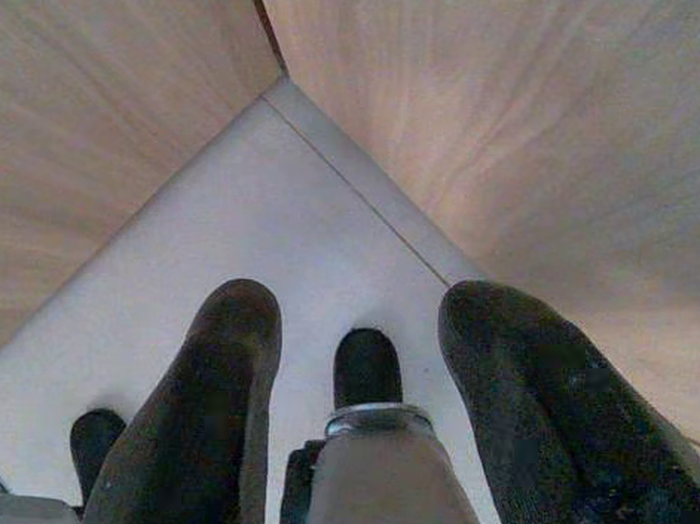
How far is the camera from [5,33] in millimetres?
304

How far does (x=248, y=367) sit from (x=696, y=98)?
15.5 centimetres

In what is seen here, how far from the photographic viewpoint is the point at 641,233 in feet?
0.866

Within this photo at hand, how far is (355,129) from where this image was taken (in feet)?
1.894

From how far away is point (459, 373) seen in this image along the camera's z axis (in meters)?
0.098

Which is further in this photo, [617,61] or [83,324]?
[83,324]

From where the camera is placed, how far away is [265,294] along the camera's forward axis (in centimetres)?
9.3

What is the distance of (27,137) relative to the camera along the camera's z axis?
1.256 ft

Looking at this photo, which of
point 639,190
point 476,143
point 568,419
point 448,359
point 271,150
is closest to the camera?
point 568,419

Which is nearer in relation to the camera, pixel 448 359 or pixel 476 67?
pixel 448 359

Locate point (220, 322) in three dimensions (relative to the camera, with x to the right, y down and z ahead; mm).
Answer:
(-18, 9, 82)

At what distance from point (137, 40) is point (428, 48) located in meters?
0.219

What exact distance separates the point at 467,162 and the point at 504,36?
158mm

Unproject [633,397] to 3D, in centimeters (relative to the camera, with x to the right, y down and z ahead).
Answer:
(3.2, 1.5, 6.9)

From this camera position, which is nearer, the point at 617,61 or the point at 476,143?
the point at 617,61

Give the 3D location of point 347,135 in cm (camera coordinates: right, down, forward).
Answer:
(-0.5, -13.4, 62.8)

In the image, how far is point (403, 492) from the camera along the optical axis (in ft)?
0.668

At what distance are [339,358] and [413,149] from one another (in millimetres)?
252

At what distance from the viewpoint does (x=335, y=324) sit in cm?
63.4

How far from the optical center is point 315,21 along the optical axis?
0.402 metres

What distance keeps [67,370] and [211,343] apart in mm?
653

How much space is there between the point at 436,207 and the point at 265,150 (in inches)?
7.95

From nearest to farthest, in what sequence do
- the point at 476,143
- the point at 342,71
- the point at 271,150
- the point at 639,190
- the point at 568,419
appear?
1. the point at 568,419
2. the point at 639,190
3. the point at 476,143
4. the point at 342,71
5. the point at 271,150
